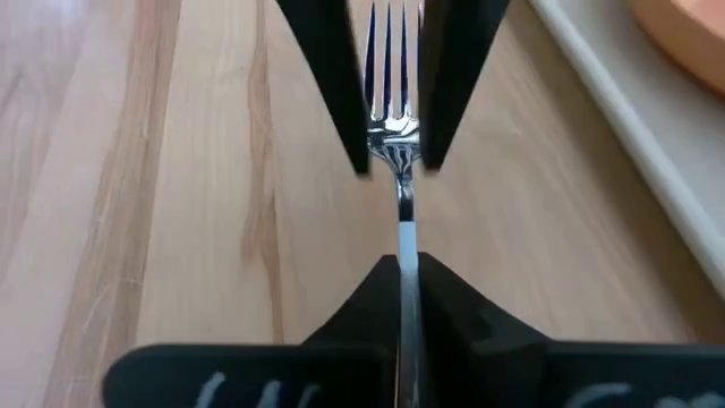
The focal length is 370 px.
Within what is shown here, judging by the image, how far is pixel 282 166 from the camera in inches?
5.98

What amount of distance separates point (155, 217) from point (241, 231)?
3.4 cm

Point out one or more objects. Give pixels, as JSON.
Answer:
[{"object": "fork", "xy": [393, 125]}]

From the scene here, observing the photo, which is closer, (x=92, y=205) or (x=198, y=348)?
(x=198, y=348)

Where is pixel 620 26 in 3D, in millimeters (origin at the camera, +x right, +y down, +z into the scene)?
(147, -103, 209)

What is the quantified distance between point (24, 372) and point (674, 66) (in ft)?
1.00

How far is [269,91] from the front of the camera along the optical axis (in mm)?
173

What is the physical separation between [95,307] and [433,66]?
0.13m

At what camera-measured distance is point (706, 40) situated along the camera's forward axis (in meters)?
0.16

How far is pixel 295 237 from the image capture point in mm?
136

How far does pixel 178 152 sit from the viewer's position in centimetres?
15.4

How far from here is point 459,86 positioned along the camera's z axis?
0.08 meters

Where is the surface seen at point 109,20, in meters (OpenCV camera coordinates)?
(-0.137, -0.099, 0.196)

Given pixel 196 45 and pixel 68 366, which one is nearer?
pixel 68 366

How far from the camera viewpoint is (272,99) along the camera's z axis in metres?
0.17

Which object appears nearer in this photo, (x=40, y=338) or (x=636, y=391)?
(x=636, y=391)

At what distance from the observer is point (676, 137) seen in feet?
0.55
